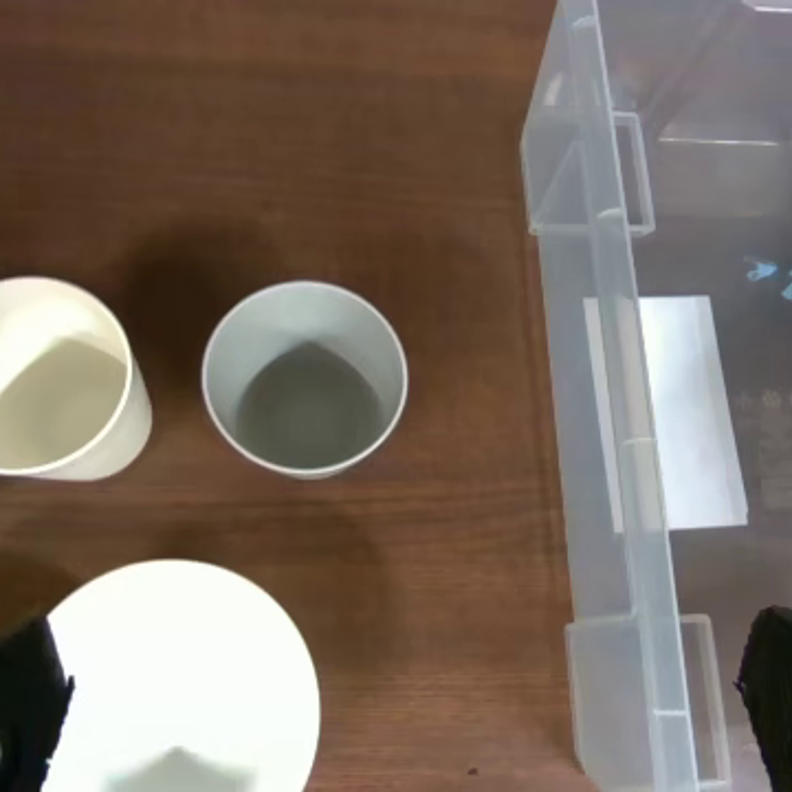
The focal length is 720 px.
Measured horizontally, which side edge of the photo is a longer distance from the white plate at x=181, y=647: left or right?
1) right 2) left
1
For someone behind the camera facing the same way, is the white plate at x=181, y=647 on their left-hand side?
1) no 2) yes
2
